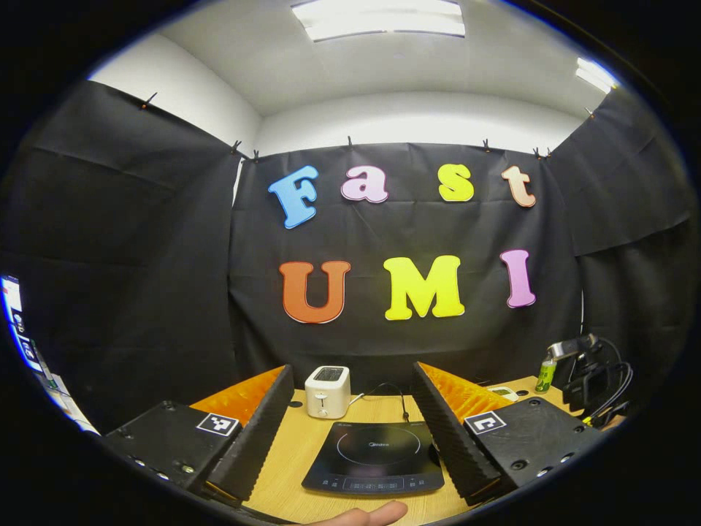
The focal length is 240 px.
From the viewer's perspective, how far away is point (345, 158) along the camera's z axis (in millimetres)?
1153

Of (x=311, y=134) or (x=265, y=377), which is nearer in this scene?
(x=265, y=377)

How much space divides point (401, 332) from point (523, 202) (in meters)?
1.049

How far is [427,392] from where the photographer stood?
0.109 meters

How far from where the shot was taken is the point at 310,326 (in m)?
1.002

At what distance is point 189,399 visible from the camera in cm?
62.1

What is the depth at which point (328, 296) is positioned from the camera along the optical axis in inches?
40.40

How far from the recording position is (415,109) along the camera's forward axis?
1.614 metres

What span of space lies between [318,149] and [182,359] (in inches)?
53.60

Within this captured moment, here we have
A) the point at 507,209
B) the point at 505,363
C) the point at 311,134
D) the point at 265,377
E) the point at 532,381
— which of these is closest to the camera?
the point at 265,377

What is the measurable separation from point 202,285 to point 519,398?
1.384 metres

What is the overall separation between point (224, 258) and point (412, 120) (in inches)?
72.91

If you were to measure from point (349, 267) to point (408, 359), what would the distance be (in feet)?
1.769

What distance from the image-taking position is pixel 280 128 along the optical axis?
1.891 metres

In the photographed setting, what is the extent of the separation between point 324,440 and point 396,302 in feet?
2.287

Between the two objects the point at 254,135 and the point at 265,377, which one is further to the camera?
the point at 254,135

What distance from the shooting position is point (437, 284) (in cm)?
99.3

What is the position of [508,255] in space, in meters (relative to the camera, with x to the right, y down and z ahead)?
(0.777, -0.045, 0.959)

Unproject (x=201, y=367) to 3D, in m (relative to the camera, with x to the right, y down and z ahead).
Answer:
(-0.635, 0.501, 0.747)

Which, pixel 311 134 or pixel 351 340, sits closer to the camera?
pixel 351 340

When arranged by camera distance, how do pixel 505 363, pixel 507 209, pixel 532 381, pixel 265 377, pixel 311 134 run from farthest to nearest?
pixel 311 134 > pixel 507 209 > pixel 505 363 > pixel 532 381 > pixel 265 377

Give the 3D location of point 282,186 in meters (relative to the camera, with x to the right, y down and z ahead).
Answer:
(-0.359, -0.455, 1.129)

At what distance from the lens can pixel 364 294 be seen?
1.017m
